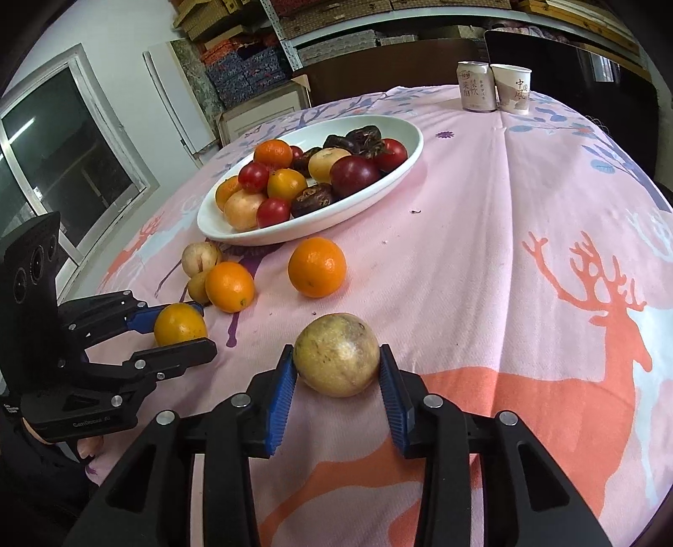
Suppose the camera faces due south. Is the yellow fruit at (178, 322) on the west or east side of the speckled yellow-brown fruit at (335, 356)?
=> east
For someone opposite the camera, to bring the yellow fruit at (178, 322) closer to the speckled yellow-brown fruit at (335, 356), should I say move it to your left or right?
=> left
